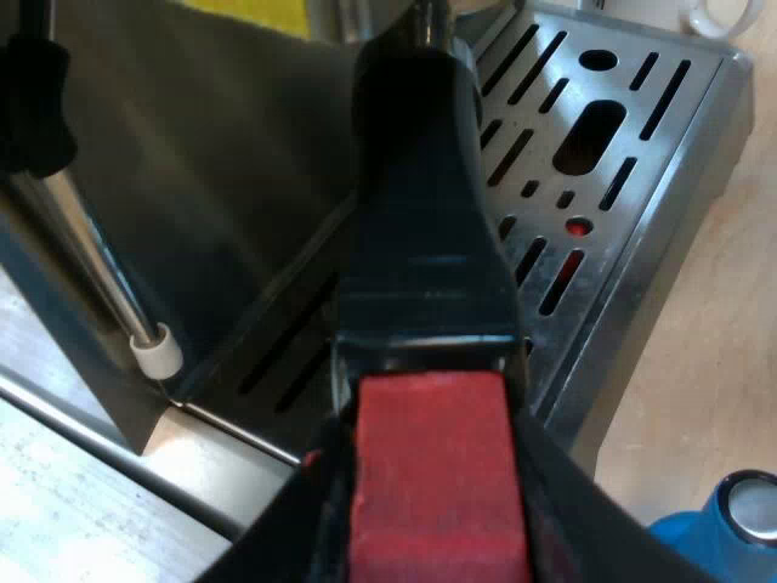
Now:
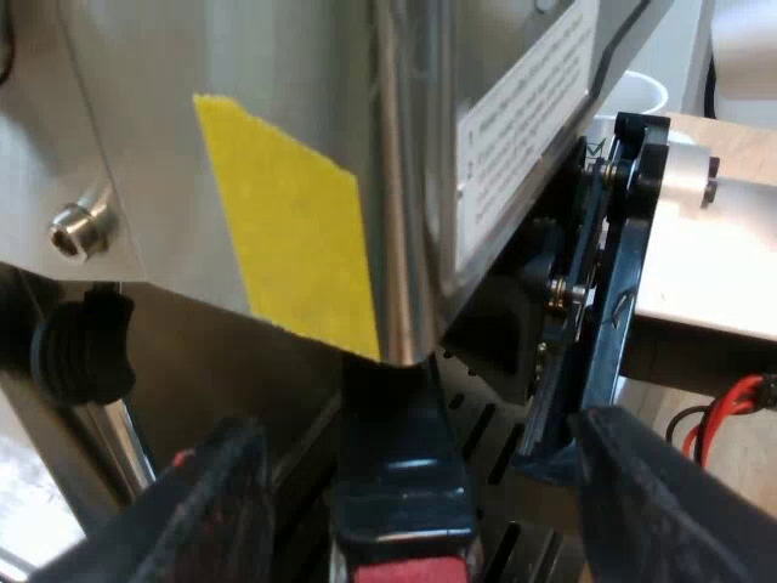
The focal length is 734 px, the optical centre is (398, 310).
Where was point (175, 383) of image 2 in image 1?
[138, 167]
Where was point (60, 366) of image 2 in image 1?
out of view
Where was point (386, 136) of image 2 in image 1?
out of view
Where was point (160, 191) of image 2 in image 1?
out of view
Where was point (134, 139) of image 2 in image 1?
out of view
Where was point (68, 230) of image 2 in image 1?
out of view
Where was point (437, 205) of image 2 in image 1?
out of view
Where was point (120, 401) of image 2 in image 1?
[64, 176]
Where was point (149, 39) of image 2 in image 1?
out of view
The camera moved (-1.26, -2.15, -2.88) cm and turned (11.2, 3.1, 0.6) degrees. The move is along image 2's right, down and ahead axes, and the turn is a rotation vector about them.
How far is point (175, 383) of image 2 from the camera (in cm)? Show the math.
Match in image 1: (138, 167)
Lens distortion: small
Corrected for the turn = (138, 167) rotated by (-11.2, -3.1, -0.6) degrees = (97, 314)
Disparity in x = 97 − 175 = -78 px
Pixels from centre = 97 − 398 = -301 px
Depth = (focal length × move right − pixels from centre × move ahead) ÷ disparity = (734 × (-1.26) − (-301) × (-2.88)) ÷ (-78) = (-924.84 − 866.88) ÷ (-78) = -1791.72 ÷ (-78) = 23.0 cm
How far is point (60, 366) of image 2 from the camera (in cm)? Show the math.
Match in image 1: out of view, so can't triangulate
Depth ≈ 17.9 cm
